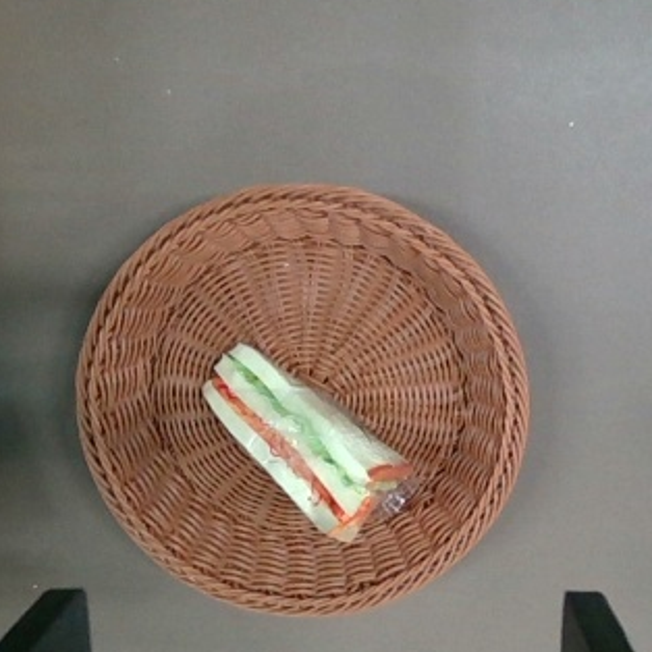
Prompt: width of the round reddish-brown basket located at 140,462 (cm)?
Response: That'd be about 29.1cm.

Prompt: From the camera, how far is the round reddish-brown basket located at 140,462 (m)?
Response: 0.552m from the camera.

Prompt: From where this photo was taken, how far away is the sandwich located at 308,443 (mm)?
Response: 484mm from the camera.

